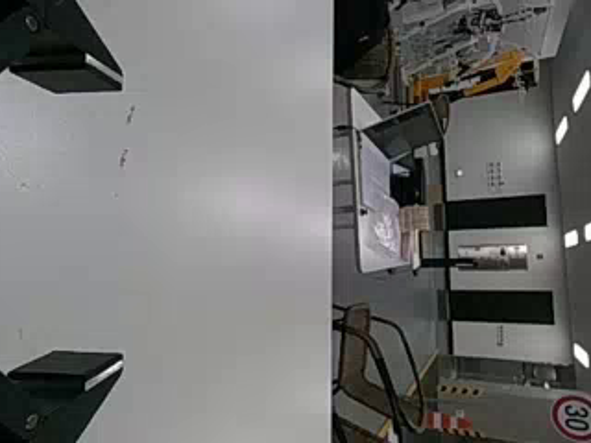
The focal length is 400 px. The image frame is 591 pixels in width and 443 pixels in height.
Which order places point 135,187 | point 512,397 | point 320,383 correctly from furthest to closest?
point 512,397, point 320,383, point 135,187

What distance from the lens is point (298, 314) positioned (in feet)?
1.93

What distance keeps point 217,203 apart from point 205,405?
0.20 meters

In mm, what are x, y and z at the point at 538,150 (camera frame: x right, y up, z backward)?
(4793, 1406, -7703)

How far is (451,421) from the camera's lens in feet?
13.91

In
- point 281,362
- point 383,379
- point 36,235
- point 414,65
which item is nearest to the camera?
point 36,235

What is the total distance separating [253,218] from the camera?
0.50 meters

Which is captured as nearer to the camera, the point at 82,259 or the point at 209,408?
the point at 82,259

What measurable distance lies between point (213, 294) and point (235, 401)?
0.418 ft

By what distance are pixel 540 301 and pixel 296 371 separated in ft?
28.89

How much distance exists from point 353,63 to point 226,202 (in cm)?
129.8

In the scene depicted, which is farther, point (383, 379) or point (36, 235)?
point (383, 379)

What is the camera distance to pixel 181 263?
381 millimetres

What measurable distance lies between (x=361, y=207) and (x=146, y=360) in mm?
980

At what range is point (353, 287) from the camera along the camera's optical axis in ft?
11.74

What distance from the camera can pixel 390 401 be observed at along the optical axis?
5.260 ft

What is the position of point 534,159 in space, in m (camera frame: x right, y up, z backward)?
(4.729, 1.225, -7.722)

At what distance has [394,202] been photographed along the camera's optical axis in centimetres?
153.4

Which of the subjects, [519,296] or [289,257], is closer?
[289,257]

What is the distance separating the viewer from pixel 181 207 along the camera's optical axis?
386 millimetres

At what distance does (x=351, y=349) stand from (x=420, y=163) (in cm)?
93.5

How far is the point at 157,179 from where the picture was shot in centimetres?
35.9

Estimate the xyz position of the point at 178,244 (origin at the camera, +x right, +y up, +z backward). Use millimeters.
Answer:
(-109, -22, -379)
